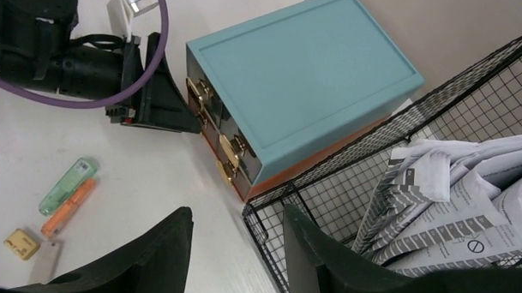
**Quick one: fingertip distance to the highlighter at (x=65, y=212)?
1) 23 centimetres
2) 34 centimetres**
2

